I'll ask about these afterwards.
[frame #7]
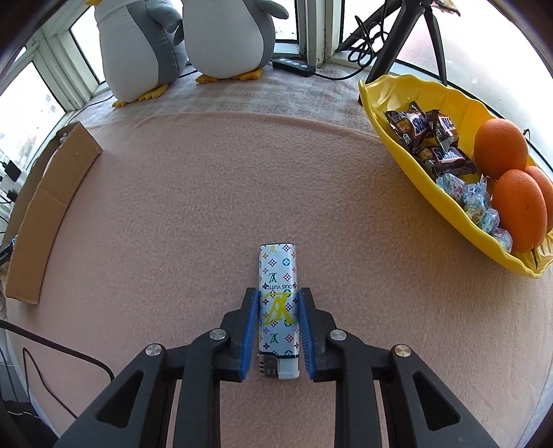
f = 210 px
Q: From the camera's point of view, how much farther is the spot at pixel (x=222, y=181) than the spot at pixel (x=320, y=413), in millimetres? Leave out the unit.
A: 66
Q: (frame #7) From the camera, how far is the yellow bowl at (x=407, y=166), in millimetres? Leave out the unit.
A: 108
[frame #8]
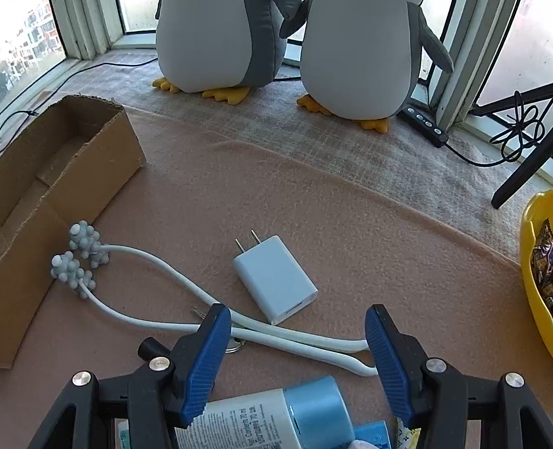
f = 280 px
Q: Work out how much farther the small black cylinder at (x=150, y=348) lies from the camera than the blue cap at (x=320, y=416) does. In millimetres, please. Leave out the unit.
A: 34
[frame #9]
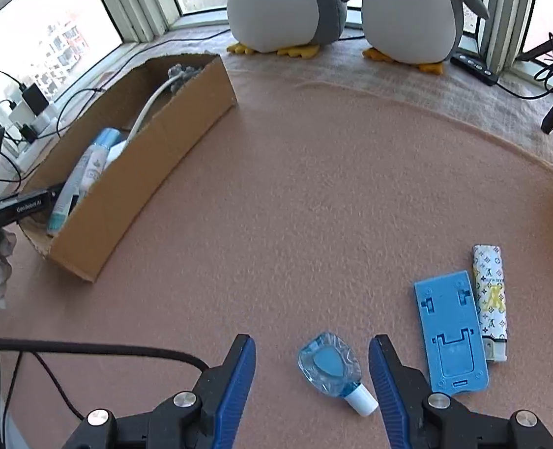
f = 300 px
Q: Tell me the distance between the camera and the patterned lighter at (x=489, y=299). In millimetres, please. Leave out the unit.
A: 155
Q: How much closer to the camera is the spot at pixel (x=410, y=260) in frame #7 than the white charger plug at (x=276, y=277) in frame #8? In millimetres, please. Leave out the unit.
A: 40
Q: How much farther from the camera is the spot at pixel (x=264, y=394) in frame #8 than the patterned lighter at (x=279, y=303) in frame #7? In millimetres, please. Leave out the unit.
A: 21
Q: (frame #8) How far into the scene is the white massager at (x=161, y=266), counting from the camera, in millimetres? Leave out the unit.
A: 187
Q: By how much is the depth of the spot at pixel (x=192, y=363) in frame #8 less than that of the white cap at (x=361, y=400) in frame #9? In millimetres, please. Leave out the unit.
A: 69
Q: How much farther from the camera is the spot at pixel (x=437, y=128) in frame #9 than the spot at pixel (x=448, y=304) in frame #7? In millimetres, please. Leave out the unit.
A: 138
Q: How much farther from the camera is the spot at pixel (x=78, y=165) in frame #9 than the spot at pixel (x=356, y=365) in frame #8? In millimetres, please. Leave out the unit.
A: 156
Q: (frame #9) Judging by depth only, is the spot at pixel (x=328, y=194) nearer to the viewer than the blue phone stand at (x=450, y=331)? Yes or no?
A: no
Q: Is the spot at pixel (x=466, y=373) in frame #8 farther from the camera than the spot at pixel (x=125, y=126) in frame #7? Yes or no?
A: no
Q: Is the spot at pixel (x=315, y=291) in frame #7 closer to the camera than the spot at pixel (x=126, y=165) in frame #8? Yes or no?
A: yes
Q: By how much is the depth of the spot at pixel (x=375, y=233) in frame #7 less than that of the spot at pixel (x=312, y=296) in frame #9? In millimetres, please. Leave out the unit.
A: 58
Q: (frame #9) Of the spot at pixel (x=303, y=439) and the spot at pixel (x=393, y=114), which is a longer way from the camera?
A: spot at pixel (x=393, y=114)
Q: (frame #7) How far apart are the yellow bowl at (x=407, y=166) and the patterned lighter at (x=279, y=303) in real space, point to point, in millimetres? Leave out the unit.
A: 112
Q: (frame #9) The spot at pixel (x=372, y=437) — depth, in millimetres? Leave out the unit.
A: 140
